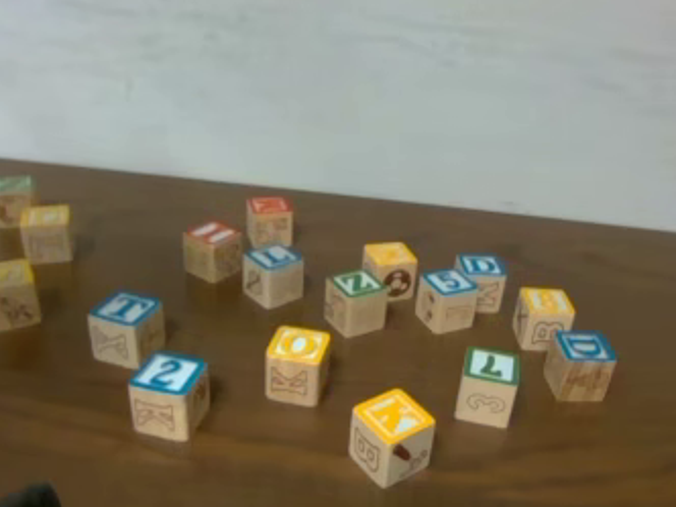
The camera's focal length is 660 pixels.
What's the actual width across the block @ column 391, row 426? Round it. approximately 4 cm
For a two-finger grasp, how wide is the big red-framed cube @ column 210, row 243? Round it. approximately 4 cm
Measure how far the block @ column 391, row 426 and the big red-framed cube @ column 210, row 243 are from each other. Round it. approximately 21 cm
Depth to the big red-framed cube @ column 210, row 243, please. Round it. approximately 45 cm
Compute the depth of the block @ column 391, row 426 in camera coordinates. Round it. approximately 31 cm
